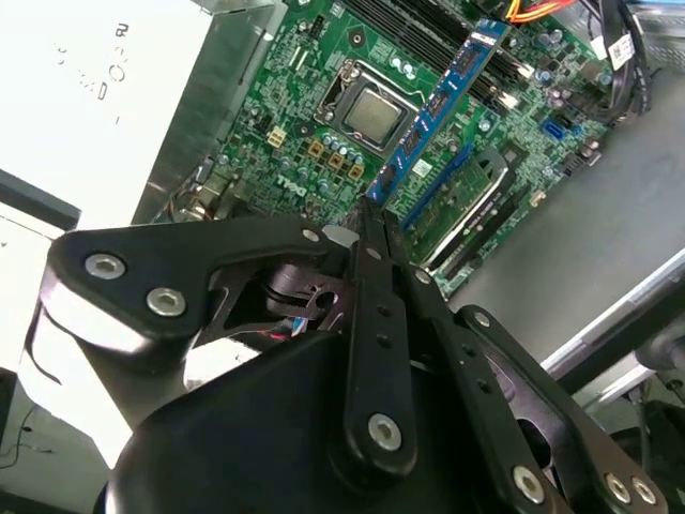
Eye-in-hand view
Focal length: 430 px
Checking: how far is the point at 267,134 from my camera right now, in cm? Roughly 32.7 centimetres from the viewpoint.
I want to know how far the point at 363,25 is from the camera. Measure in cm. Around 28.7 centimetres.
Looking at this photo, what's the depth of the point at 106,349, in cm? 7.1 centimetres, roughly.
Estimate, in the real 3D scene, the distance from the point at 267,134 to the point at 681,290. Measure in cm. Roughly 27.7 centimetres in a straight line.
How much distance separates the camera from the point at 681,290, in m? 0.203 metres or so.
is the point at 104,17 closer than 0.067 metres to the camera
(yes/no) no
